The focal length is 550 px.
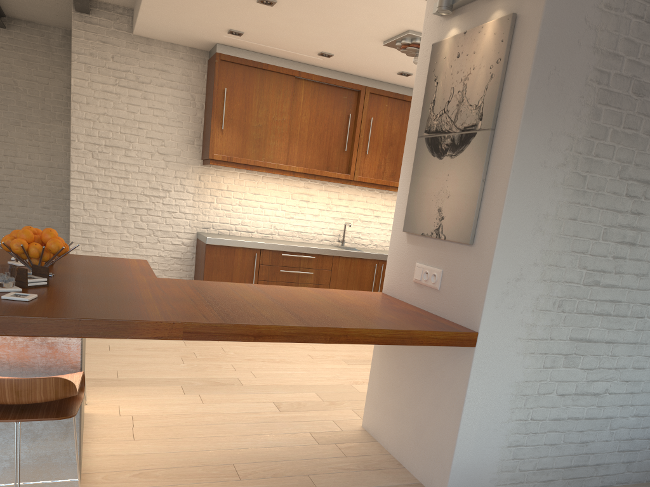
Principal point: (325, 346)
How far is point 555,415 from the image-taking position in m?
2.96

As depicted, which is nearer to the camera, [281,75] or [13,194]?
[281,75]

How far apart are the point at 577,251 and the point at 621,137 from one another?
0.55 metres

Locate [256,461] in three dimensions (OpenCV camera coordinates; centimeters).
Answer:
(-38, 64, 304)

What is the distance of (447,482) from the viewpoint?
9.28 ft

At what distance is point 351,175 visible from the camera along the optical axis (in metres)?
6.37

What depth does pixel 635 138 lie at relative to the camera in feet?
8.67

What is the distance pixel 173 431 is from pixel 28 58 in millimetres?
5778

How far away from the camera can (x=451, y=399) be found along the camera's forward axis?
2.81 meters

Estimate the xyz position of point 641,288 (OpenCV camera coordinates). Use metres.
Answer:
(1.68, -0.31, 2.94)

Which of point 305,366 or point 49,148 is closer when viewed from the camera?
point 305,366

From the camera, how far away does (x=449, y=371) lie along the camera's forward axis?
2.83 metres

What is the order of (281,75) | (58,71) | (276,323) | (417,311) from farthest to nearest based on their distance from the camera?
(58,71) → (281,75) → (417,311) → (276,323)

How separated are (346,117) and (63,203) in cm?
381

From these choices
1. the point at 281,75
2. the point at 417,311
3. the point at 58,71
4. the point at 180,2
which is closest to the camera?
the point at 417,311

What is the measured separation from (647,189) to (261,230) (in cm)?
457

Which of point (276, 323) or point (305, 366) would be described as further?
point (305, 366)

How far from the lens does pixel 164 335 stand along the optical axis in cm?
208

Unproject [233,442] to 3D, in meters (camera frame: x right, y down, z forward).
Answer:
(-0.53, 0.56, 3.25)

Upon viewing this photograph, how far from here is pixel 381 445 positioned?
3466 mm

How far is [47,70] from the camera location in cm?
669

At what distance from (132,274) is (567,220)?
2.23m

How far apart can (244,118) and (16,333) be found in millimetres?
4569
